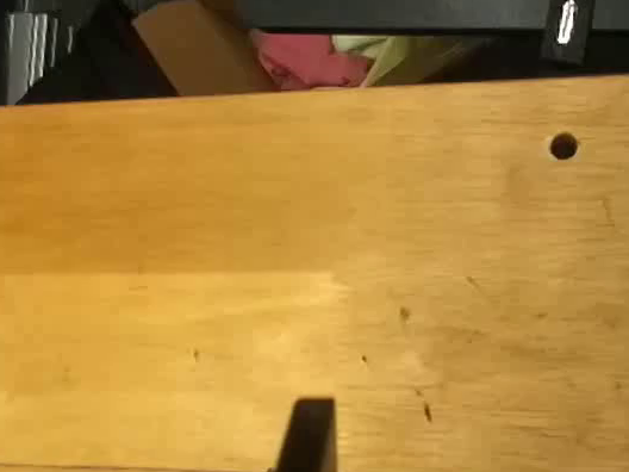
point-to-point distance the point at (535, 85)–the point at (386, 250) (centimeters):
7.7
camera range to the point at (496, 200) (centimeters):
30.0
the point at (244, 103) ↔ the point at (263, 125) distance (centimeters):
1.1
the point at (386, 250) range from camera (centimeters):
31.1
